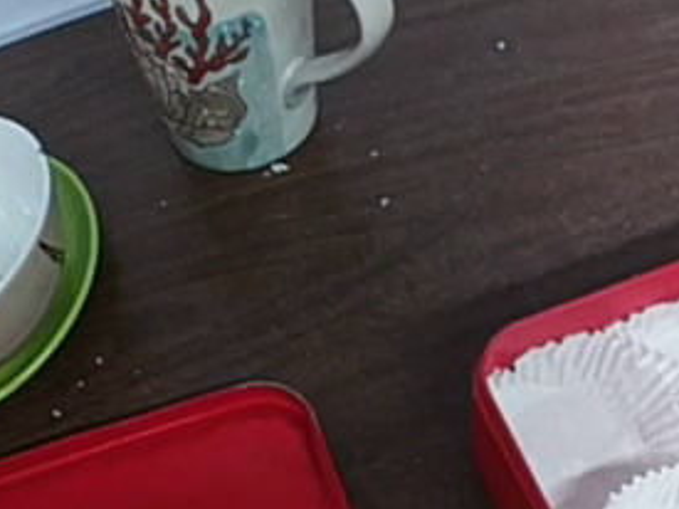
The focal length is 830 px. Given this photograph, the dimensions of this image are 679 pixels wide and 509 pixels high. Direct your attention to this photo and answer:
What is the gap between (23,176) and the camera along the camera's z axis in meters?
0.335

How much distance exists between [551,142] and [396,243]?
0.094m

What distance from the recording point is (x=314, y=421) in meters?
0.300

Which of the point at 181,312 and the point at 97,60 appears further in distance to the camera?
the point at 97,60

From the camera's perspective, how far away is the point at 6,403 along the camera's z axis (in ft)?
1.092

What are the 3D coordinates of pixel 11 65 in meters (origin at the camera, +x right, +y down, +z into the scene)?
(-0.199, -0.113, 0.469)

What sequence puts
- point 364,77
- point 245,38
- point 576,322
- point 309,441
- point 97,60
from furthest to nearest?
point 97,60
point 364,77
point 245,38
point 309,441
point 576,322

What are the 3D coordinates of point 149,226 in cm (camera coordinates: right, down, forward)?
(-8.9, -1.4, 38.1)

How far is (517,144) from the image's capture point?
0.387 metres

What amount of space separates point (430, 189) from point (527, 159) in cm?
4.8

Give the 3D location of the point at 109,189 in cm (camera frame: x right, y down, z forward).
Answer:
(-11.3, -3.2, 39.8)

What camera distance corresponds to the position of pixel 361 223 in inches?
14.46

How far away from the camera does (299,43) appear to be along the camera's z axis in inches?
13.86

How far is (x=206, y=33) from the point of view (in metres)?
0.318

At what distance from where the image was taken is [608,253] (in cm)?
34.4

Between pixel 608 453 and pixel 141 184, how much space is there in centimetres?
24.9

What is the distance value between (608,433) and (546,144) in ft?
0.509

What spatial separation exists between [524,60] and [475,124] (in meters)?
0.056

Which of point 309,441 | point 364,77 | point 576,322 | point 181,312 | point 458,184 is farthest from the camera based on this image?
point 364,77

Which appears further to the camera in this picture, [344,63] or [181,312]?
[181,312]

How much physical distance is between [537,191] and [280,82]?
12.5 cm

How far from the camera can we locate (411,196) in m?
0.374

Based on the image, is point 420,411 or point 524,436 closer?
point 524,436
